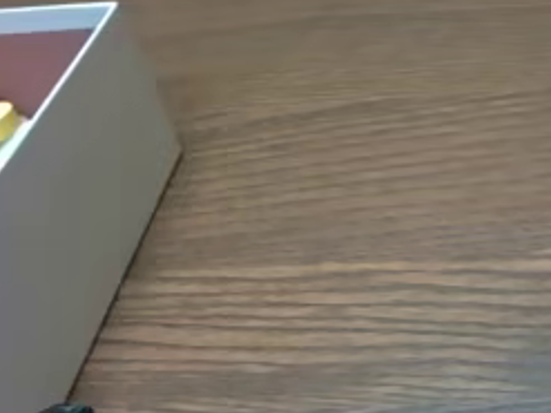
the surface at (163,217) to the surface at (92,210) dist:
54 millimetres
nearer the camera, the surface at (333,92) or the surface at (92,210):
the surface at (92,210)
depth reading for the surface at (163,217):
380 millimetres
